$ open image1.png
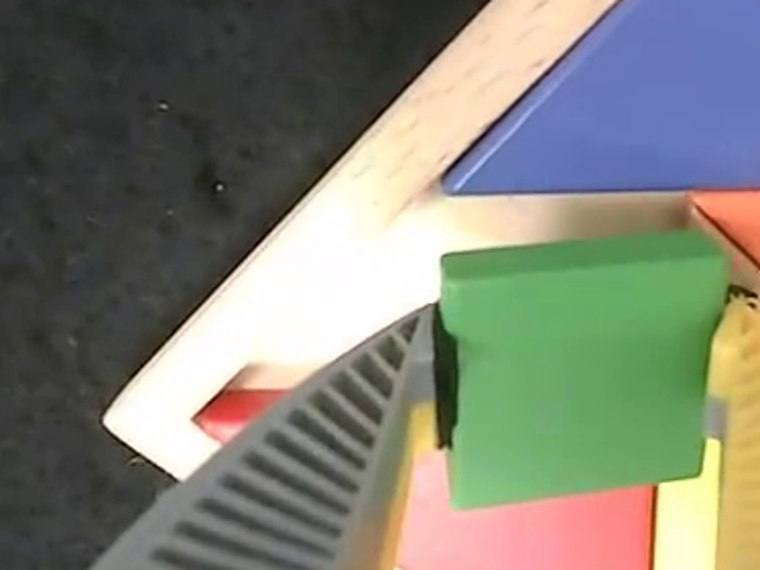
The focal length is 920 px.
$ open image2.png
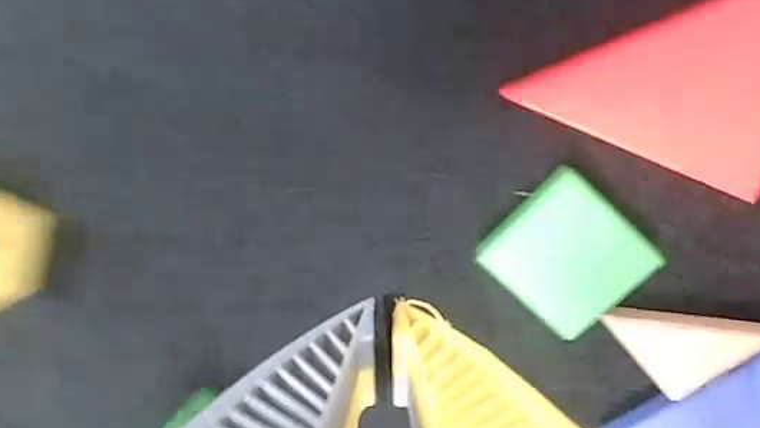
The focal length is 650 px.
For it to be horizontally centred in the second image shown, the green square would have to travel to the left.
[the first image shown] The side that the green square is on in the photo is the right.
